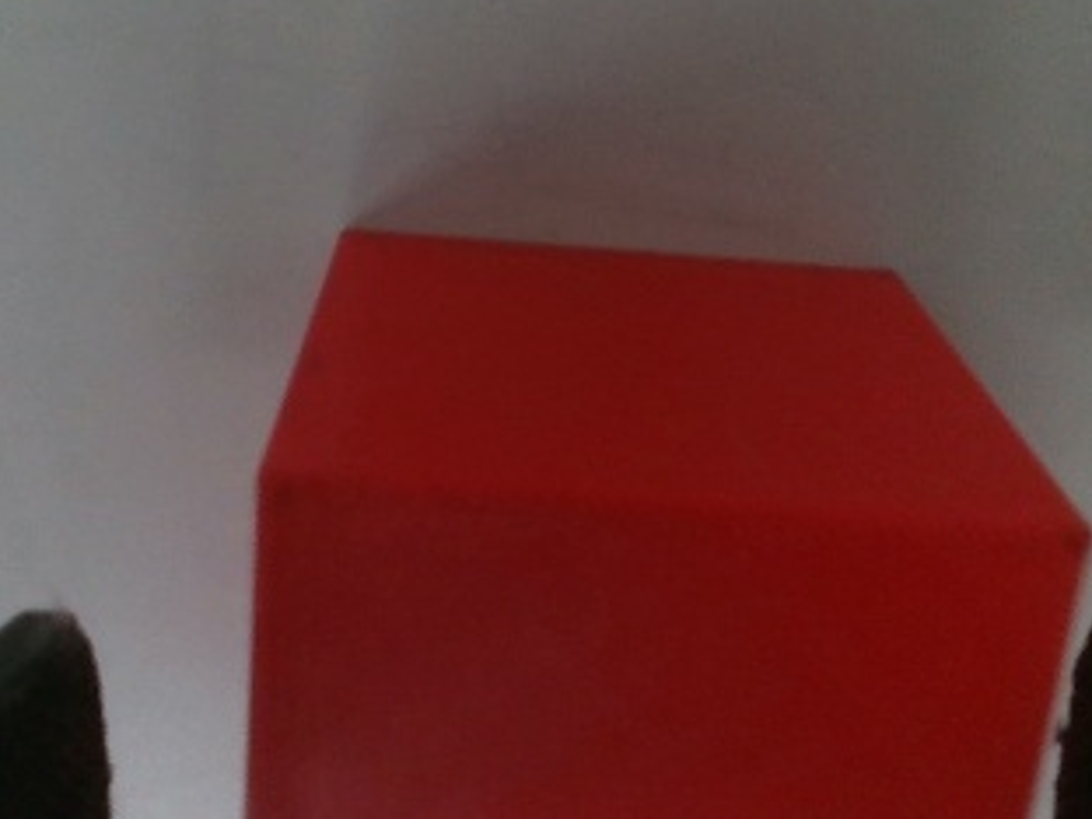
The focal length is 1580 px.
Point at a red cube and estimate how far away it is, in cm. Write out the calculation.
Location: (677, 540)
Endpoints: (256, 584), (1068, 616)
Size in pixels = sqrt((1068 - 256)^2 + (616 - 584)^2) = 813 px
Physical size: about 5.0 cm
Distance = focal length * physical size / size in pixels = 1580 * 5.0 / 813 = 9.7 cm
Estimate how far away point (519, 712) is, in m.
0.099
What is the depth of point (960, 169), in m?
0.140
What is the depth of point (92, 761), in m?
0.117
